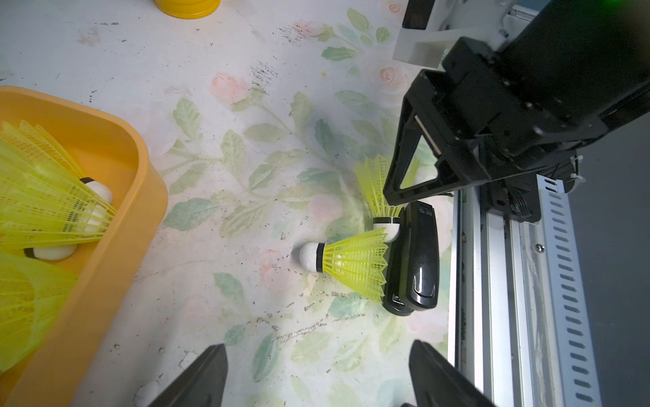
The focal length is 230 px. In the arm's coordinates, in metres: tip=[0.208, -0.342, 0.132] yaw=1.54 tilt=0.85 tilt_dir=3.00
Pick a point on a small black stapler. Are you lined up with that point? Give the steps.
Small black stapler: pixel (420, 260)
Spot straight below the gripper: (300, 328)
Gap right in the image ≈ 0.101 m
Gap up in the image ≈ 0.052 m
Image right, in the arm's axes = (cos(yaw), sin(yaw)) = (cos(1.54), sin(1.54)) = (0.031, 1.000)
Image up, in the arm's axes = (-sin(yaw), cos(yaw)) = (-1.000, 0.031)
Move = gap right × image right + gap up × image up = 0.101 × (0.031, 1.000) + 0.052 × (-1.000, 0.031) = (-0.049, 0.103) m
Goal = tip + move = (0.208, -0.342) + (-0.049, 0.103) = (0.159, -0.239) m
Length of the move = √((-0.049)² + 0.103²) = 0.114 m
Lined up (within 0.02 m)? 0.114 ≥ 0.02, so no
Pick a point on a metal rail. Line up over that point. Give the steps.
Metal rail: pixel (493, 282)
Spot straight below the gripper: (300, 328)
Gap right in the image ≈ 0.209 m
Gap up in the image ≈ 0.041 m
Image right, in the arm's axes = (cos(yaw), sin(yaw)) = (cos(1.54), sin(1.54)) = (0.031, 1.000)
Image up, in the arm's axes = (-sin(yaw), cos(yaw)) = (-1.000, 0.031)
Move = gap right × image right + gap up × image up = 0.209 × (0.031, 1.000) + 0.041 × (-1.000, 0.031) = (-0.035, 0.210) m
Goal = tip + move = (0.208, -0.342) + (-0.035, 0.210) = (0.173, -0.132) m
Length of the move = √((-0.035)² + 0.210²) = 0.213 m
Lined up before moving (within 0.02 m)? 0.213 ≥ 0.02, so no
